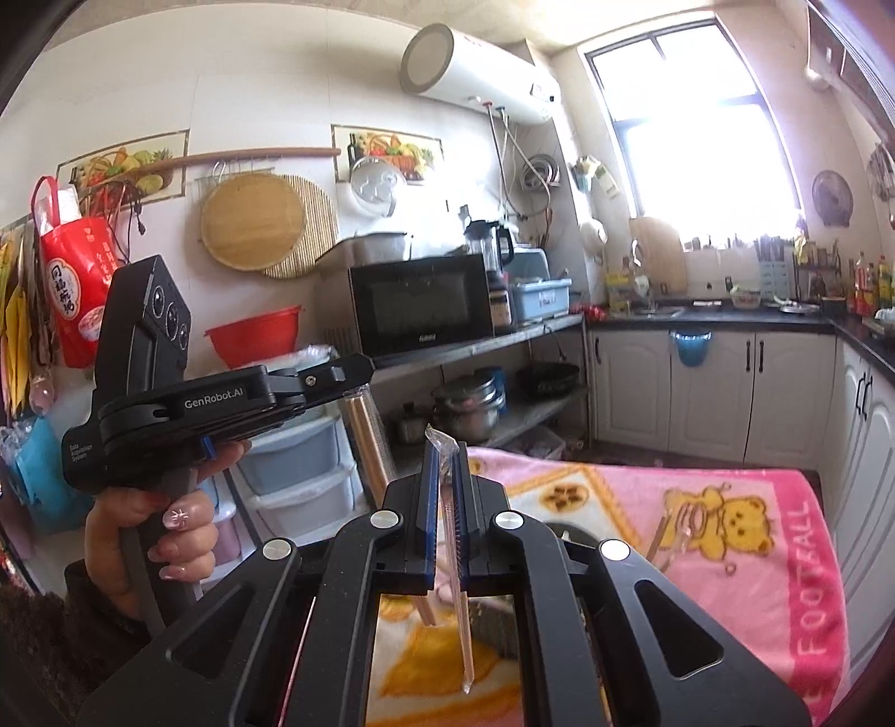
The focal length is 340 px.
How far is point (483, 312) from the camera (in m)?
0.99
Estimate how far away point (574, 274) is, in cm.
180.5
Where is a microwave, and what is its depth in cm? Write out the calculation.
Pixel: (384, 308)
Opposite edges: (396, 261), (409, 350)
Span in the image = sqrt((409 - 396)^2 + (350 - 261)^2) = 90 px
True span: about 24.6 cm
Distance from the camera = focal length * true span / span in the image = 340 * 24.6 / 90 = 92.9 cm
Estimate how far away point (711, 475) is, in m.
0.47
